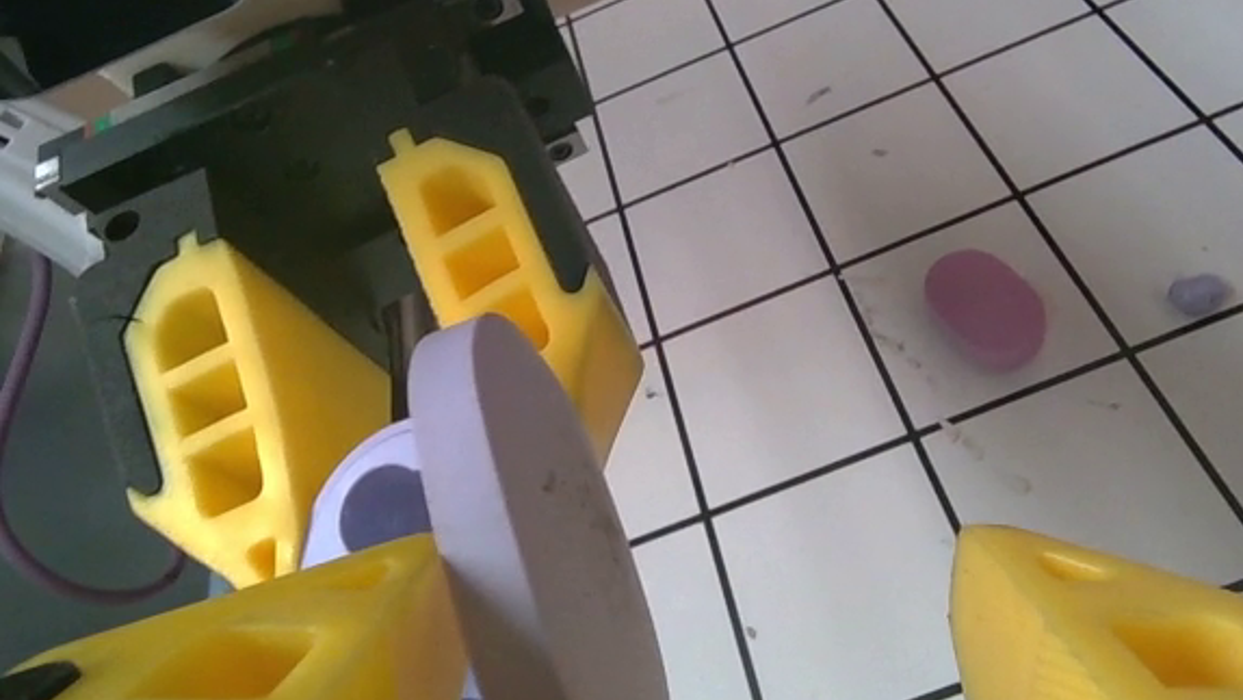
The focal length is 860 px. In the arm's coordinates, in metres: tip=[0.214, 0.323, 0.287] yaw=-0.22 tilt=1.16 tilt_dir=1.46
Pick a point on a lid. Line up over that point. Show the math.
Lid: at (531, 534)
Spot straight below the gripper: below the image
Error right in the image: about -0.013 m
Error up in the image: about 0.000 m
Image right, in the arm's axes = (cos(yaw), sin(yaw)) = (cos(-0.22), sin(-0.22)) = (0.976, -0.218)
Image up, in the arm's axes = (-sin(yaw), cos(yaw)) = (0.218, 0.976)
Move = error right * image right + error up * image up = -0.013 * (0.976, -0.218) + 0.000 * (0.218, 0.976) = (-0.013, 0.003) m
New position = tip + move = (0.214, 0.323) + (-0.013, 0.003) = (0.201, 0.326) m
Length of the move = sqrt((-0.013)^2 + 0.003^2) = 0.013 m
Lined up to begin with (within 0.02 m)? 0.013 < 0.02, so yes
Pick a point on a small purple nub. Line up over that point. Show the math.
Small purple nub: at (1196, 293)
Spot straight below the gripper: below the image
Error right in the image: about 0.153 m
Error up in the image: about 0.186 m
Image right, in the arm's axes = (cos(yaw), sin(yaw)) = (cos(-0.22), sin(-0.22)) = (0.976, -0.218)
Image up, in the arm's axes = (-sin(yaw), cos(yaw)) = (0.218, 0.976)
Move = error right * image right + error up * image up = 0.153 * (0.976, -0.218) + 0.186 * (0.218, 0.976) = (0.190, 0.148) m
New position = tip + move = (0.214, 0.323) + (0.190, 0.148) = (0.404, 0.471) m
Length of the move = sqrt(0.190^2 + 0.148^2) = 0.241 m
Lined up to begin with (within 0.02 m)? 0.241 >= 0.02, so no
